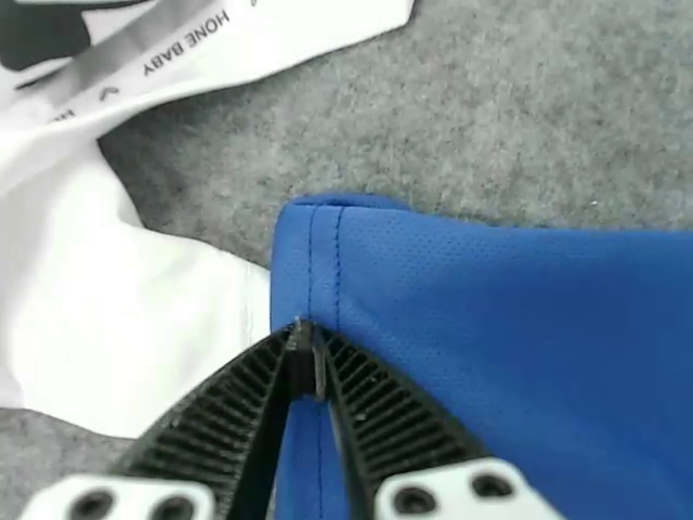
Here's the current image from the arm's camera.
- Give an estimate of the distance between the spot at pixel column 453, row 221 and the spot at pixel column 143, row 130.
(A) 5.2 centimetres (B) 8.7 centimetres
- (B) 8.7 centimetres
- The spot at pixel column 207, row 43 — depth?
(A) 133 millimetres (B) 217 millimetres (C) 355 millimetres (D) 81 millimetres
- (A) 133 millimetres
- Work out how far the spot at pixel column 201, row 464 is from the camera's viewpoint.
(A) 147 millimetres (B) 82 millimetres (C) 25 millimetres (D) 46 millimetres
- (B) 82 millimetres
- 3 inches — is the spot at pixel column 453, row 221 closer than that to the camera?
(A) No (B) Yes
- (A) No
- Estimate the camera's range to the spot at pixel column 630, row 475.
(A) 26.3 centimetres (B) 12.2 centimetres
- (B) 12.2 centimetres
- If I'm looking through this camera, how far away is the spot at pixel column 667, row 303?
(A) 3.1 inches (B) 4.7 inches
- (B) 4.7 inches
